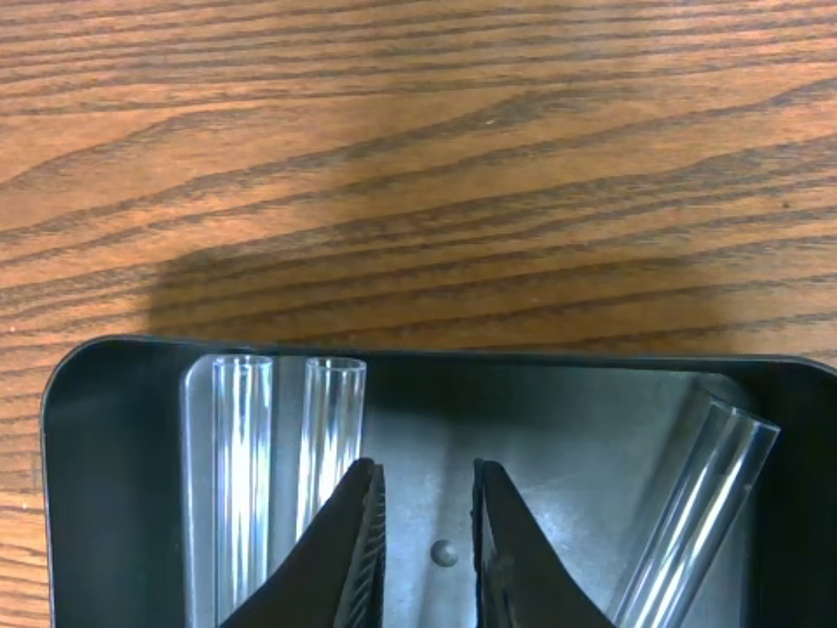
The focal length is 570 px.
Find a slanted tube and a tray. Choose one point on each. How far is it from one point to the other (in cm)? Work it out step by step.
Slanted tube: at (701, 506), depth ≈ 15.6 cm
Tray: at (65, 506), depth ≈ 14.1 cm
Difference in the image plane ≈ 16.6 cm
Depth difference = 15.6 − 14.1 = 1.5 cm
Total distance = √(difference in the image plane² + depth difference²) = √(16.6² + 1.5²) = 16.7 cm
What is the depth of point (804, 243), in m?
0.148
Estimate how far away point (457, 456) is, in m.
0.166
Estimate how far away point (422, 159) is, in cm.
16.3
